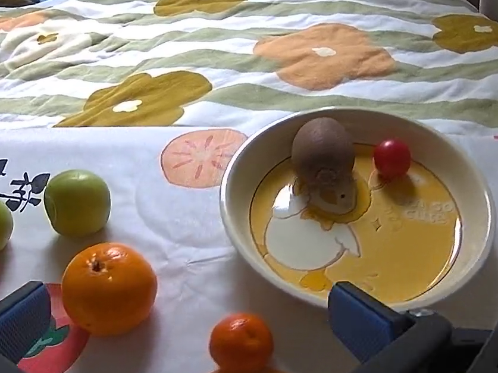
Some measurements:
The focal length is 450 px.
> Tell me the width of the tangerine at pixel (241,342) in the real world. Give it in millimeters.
37
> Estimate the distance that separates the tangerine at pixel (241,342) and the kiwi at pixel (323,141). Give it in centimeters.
16.6
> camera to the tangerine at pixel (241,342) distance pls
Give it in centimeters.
23.0
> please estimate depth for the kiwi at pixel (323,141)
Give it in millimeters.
321
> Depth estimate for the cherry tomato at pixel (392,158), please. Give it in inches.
12.5
